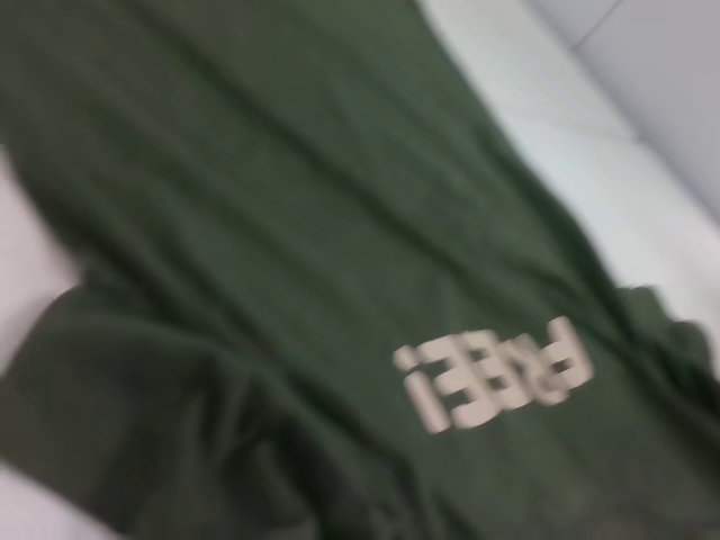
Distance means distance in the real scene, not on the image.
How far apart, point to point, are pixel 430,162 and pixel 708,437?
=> Approx. 0.279 m.
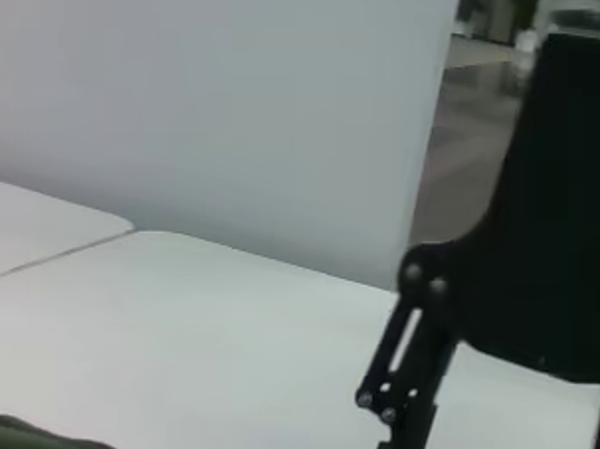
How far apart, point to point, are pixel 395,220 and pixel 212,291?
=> Approx. 0.168 m.
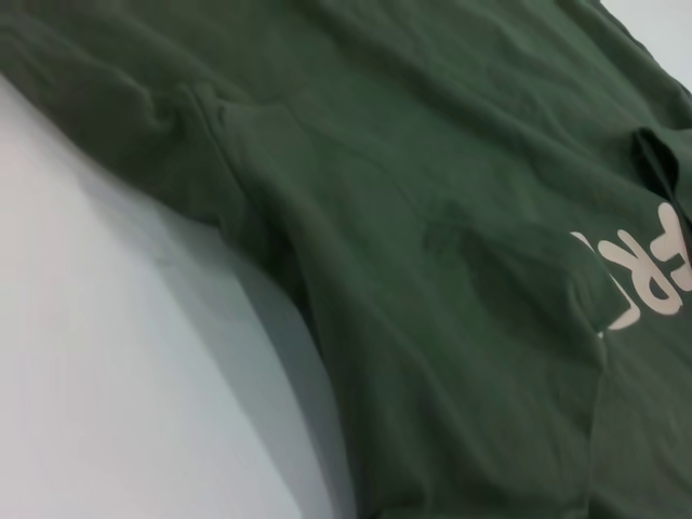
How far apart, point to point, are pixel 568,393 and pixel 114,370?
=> Approx. 0.157 m.
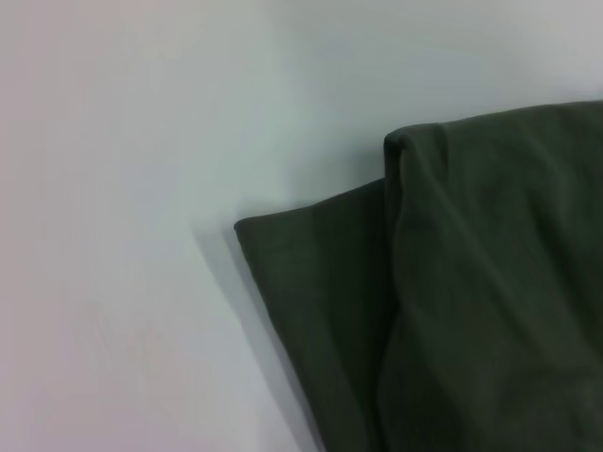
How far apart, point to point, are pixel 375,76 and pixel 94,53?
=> Approx. 0.117 m.
